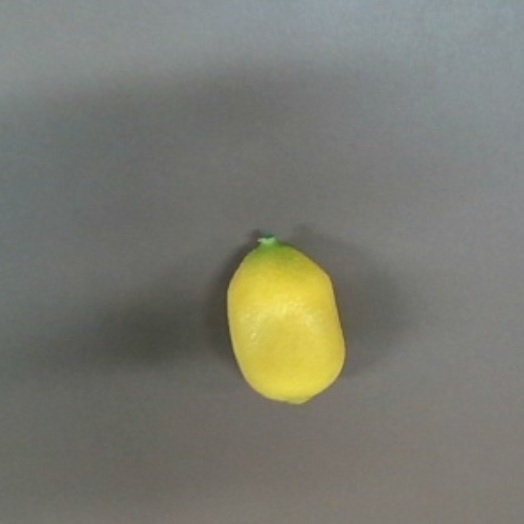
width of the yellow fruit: 57 millimeters
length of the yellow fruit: 91 millimeters
